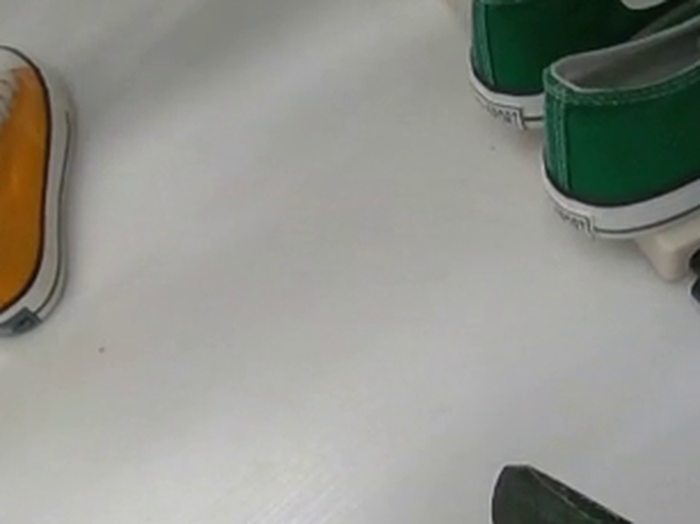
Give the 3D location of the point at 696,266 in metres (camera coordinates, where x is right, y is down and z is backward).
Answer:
(0.146, 0.003, -0.401)

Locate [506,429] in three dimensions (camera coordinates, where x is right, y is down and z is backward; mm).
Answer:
(69, 74, -400)

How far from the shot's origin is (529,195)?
47.0cm

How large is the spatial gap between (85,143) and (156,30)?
106 millimetres

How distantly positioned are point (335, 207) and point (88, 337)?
0.16 m

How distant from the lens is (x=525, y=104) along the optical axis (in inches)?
17.41

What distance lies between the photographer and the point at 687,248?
0.40 metres

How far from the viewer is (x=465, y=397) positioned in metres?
0.41

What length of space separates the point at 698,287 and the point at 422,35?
24.7cm

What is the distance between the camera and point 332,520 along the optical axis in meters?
0.40

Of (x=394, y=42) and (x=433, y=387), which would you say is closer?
(x=433, y=387)

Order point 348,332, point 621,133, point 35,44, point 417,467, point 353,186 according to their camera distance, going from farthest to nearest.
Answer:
point 35,44 → point 353,186 → point 348,332 → point 417,467 → point 621,133

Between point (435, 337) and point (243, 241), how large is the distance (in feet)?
0.45

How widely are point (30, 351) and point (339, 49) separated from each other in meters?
0.27

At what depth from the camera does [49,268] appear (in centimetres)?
52.9

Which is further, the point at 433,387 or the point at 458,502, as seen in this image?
the point at 433,387

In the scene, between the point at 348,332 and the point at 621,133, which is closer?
the point at 621,133

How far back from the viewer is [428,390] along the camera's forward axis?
0.42 metres

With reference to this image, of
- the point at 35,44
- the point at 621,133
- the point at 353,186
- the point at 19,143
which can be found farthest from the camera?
the point at 35,44

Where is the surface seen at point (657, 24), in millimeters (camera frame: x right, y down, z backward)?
(126, -97, -402)

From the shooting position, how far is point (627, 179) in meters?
0.38

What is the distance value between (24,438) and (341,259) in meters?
0.20

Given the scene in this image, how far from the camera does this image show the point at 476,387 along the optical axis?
415mm
